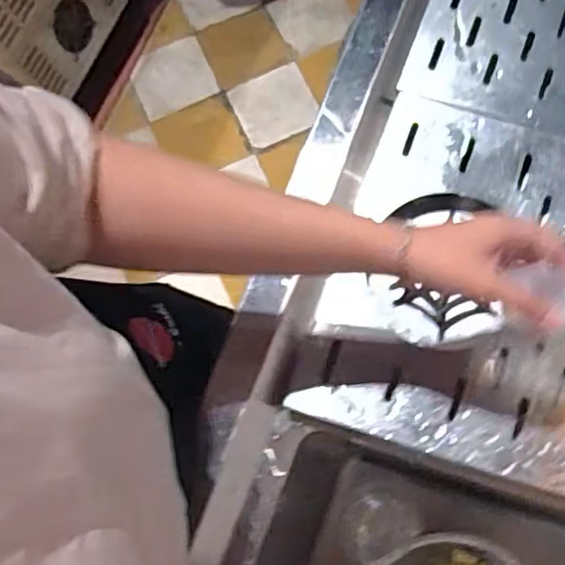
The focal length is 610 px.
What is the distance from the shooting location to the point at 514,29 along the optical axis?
1.954 ft

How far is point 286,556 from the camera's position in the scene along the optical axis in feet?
2.453

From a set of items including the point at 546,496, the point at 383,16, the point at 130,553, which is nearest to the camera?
the point at 130,553

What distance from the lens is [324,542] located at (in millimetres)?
741

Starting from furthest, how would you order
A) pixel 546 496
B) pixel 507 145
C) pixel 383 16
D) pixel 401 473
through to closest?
pixel 401 473, pixel 383 16, pixel 507 145, pixel 546 496

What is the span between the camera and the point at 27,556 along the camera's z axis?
241 millimetres

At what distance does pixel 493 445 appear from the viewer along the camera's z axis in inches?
18.31

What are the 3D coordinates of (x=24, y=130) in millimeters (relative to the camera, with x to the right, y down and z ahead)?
(-122, -74, 354)

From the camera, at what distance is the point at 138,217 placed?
0.417 meters

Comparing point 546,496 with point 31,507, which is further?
point 546,496

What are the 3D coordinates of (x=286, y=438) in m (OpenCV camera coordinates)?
(0.008, 0.135, 0.526)

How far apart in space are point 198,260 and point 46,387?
0.638ft

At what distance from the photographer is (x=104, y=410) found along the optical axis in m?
0.274

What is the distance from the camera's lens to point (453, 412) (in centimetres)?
48.2

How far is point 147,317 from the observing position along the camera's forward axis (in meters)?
0.522

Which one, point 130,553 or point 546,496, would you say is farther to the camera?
point 546,496

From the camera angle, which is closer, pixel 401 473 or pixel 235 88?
pixel 401 473

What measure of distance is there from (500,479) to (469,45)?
1.377ft

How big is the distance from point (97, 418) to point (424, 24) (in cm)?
50.8

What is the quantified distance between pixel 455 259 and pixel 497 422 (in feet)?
0.535

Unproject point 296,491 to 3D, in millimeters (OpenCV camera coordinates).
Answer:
(23, 265, 761)

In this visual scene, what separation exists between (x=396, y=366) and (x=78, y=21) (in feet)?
4.266

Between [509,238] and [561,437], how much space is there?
0.182 metres
